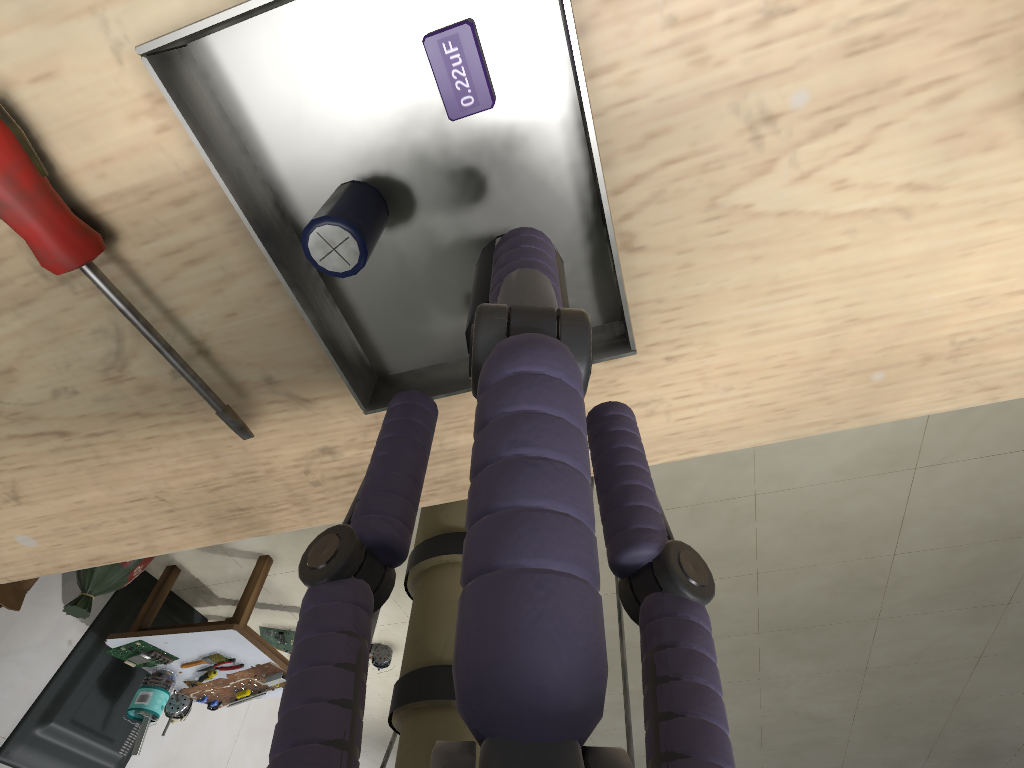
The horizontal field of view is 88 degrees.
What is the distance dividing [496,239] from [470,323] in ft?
0.127

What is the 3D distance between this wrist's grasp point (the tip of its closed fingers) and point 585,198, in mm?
72

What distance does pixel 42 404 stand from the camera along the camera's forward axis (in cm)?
22.4

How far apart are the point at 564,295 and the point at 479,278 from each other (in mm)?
26

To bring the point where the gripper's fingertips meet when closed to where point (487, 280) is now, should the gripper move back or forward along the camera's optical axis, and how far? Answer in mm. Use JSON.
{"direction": "forward", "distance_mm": 20}

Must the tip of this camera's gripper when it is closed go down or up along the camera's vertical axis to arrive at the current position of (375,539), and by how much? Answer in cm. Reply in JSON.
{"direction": "down", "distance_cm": 2.9}

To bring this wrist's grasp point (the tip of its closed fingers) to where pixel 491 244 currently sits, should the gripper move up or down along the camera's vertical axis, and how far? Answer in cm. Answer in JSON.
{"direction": "up", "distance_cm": 4.7}

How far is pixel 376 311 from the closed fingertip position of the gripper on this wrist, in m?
0.082

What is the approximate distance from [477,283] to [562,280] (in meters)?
0.026

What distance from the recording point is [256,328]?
198 millimetres

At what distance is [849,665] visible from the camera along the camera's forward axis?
208.2 centimetres

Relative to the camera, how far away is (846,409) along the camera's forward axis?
21.8cm

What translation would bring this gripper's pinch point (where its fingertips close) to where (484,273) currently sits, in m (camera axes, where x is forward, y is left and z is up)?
(0.026, 0.009, 0.035)

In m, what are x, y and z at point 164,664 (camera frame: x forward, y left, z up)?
(1.562, 1.021, -0.824)

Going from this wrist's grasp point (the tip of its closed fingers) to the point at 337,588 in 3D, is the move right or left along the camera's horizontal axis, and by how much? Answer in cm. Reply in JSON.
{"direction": "left", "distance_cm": 3.4}

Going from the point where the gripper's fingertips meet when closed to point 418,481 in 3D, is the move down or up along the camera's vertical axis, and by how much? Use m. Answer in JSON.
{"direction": "down", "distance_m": 0.020}

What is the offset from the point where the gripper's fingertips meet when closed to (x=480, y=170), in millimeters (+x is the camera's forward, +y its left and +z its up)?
(28, 10, 66)

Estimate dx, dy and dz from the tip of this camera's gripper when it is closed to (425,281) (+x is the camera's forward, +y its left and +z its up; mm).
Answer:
(52, 31, 38)

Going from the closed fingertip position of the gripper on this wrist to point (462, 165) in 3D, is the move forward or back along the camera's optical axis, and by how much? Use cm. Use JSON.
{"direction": "forward", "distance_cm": 2.7}

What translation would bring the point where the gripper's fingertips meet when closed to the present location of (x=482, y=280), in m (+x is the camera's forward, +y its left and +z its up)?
(0.023, 0.009, 0.032)
